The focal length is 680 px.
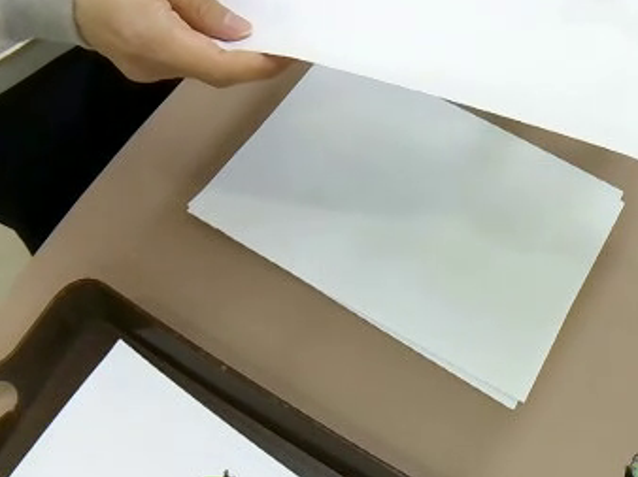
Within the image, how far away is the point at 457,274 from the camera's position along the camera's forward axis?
0.509 meters

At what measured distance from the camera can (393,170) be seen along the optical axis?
21.80 inches

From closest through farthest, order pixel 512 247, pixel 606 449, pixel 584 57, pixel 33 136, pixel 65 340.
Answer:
pixel 584 57, pixel 606 449, pixel 65 340, pixel 512 247, pixel 33 136

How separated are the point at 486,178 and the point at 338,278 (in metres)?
0.152

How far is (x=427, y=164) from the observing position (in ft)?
1.824

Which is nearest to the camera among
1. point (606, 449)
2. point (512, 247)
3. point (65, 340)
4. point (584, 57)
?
point (584, 57)

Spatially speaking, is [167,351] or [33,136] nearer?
[167,351]

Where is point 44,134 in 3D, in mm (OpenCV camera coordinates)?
(-290, -110, 672)

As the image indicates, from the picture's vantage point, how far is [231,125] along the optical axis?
578mm

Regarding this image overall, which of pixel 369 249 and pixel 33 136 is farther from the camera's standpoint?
pixel 33 136

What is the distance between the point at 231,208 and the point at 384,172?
0.416 feet

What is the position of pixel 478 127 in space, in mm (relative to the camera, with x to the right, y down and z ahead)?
(136, -98, 573)

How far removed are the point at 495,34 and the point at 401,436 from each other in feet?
0.892

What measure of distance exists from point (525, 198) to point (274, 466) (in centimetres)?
29.1

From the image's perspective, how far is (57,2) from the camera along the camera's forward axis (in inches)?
14.02

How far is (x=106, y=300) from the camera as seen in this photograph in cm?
48.3

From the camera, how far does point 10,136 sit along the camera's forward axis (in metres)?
0.651

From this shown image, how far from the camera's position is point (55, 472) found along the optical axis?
17.36 inches

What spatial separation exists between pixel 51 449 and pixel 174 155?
10.12 inches

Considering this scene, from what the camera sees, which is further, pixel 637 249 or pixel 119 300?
pixel 637 249

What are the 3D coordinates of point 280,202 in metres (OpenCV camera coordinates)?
(-0.031, -0.029, 0.541)

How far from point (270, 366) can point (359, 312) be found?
76mm

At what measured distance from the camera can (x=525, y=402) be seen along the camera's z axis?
462 mm
